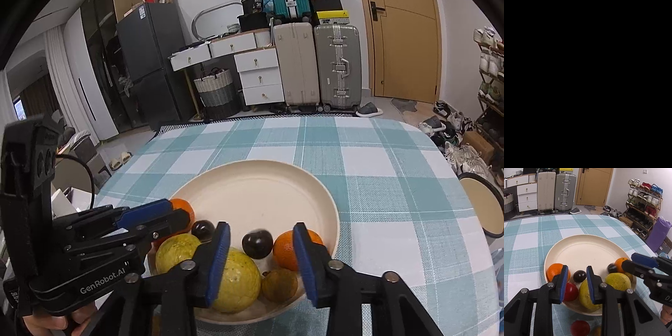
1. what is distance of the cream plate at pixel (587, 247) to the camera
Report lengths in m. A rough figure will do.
It's about 0.27 meters away.
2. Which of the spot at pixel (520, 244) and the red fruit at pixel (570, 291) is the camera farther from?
The spot at pixel (520, 244) is deeper.
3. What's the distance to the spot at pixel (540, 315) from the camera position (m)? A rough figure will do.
The spot at pixel (540, 315) sits about 0.04 meters away.
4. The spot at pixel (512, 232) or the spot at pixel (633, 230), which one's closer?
The spot at pixel (512, 232) is closest.
